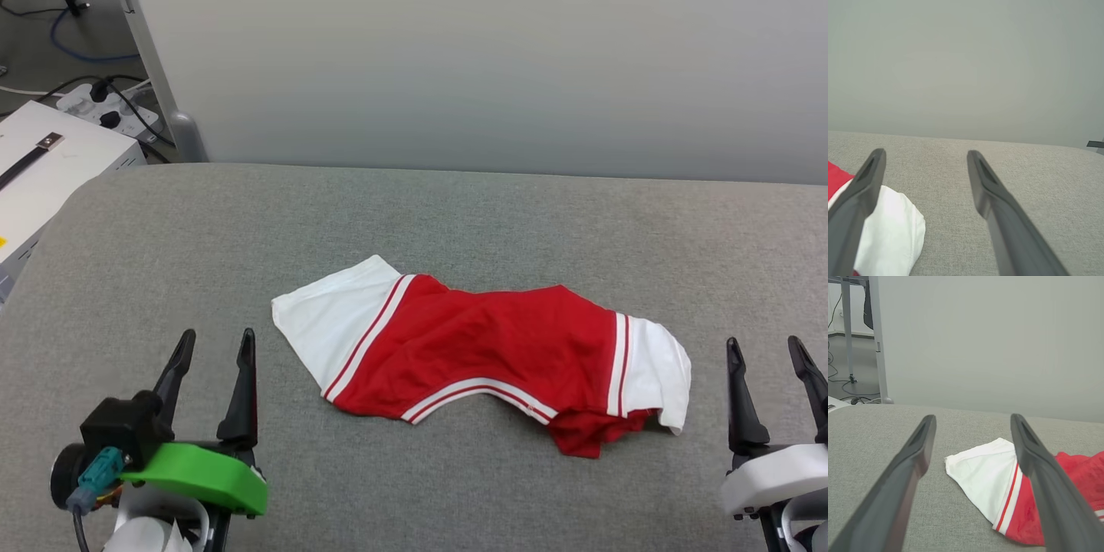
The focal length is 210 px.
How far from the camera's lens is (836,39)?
0.478 m

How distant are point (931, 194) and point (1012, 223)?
8.28 inches

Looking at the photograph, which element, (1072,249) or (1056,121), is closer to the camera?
(1072,249)

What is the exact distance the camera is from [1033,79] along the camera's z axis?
550 millimetres

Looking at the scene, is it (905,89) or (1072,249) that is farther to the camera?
(905,89)

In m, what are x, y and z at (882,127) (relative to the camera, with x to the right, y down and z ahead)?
(-0.261, -0.033, 0.608)

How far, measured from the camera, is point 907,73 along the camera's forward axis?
1.736 feet

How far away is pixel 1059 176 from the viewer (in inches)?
14.38

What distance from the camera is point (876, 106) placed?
575 mm

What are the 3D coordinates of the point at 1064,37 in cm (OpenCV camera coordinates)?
(21.5, -22.3, 50.6)

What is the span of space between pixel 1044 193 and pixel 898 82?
43.3 centimetres

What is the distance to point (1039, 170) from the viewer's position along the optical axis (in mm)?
370

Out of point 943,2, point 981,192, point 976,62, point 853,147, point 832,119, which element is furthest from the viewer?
point 832,119

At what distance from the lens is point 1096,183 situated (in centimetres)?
36.9

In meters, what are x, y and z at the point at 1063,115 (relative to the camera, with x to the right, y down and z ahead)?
(0.246, -0.061, 0.599)

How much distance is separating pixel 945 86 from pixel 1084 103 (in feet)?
1.152

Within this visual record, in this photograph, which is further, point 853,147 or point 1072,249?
point 853,147

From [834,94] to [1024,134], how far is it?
0.573m

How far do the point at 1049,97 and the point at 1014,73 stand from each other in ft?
0.363

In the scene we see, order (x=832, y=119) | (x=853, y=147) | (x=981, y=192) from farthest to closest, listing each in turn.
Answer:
(x=832, y=119) > (x=853, y=147) > (x=981, y=192)

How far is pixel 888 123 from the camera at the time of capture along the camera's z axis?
602 mm

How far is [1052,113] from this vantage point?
0.596 m

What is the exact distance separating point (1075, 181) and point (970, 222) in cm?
20.0
